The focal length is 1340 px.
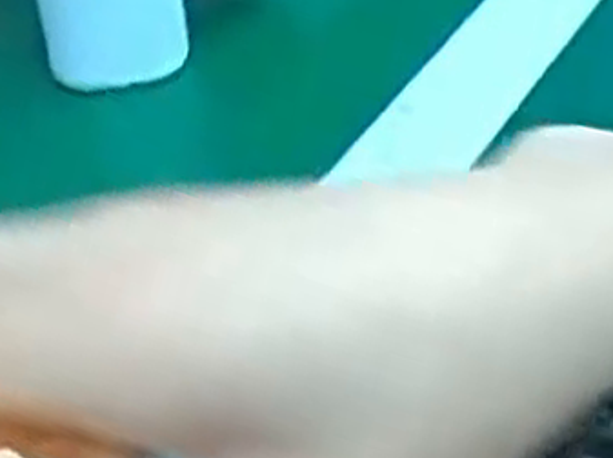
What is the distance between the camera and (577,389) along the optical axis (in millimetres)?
230

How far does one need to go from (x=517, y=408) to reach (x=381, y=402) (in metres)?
0.024

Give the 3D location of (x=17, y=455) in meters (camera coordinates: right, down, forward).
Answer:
(-0.047, 0.037, 0.215)

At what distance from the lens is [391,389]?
0.223 m

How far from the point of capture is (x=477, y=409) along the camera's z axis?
22.7cm

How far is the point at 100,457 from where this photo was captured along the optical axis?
0.711ft

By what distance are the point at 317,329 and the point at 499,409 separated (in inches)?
1.37

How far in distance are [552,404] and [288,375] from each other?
0.046 metres

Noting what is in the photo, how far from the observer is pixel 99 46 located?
0.501m

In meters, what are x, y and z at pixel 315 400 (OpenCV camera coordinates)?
(0.001, 0.028, 0.220)

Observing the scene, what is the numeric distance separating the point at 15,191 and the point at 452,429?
326mm

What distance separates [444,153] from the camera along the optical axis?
45.7 centimetres

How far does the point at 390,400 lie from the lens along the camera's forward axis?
0.224 m

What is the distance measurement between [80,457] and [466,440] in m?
0.065

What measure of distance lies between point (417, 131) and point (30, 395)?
265mm

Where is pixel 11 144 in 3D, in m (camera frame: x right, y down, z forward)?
(-0.116, -0.033, 0.525)

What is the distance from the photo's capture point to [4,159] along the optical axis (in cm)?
52.1

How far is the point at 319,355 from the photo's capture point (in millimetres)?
219
